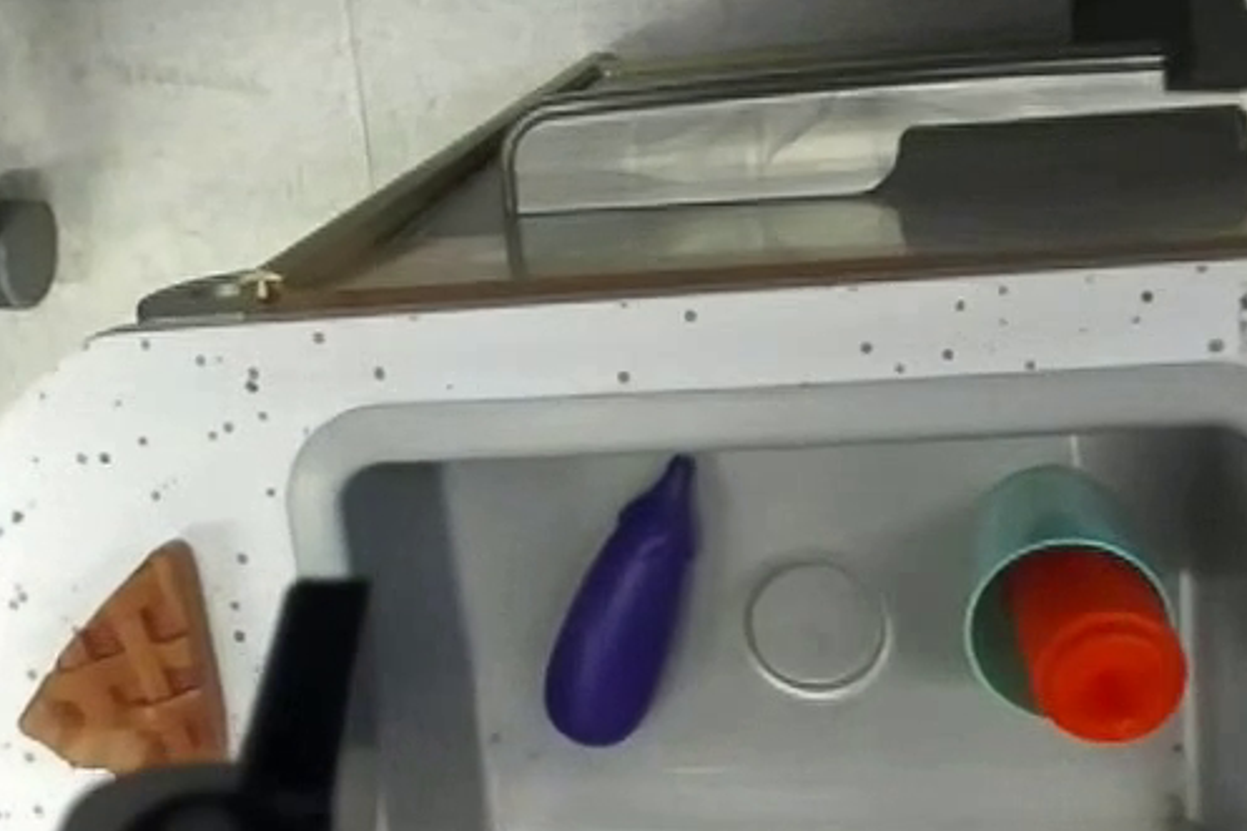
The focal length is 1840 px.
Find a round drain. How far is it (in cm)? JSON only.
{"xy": [819, 626], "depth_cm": 53.4}
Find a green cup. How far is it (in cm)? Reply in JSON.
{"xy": [1042, 510], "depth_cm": 47.0}
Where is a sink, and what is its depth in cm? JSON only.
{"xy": [819, 418], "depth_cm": 44.0}
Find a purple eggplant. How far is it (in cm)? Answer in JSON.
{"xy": [623, 611], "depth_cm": 52.6}
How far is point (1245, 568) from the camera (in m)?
0.45
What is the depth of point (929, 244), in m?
0.45
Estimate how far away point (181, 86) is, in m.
1.05
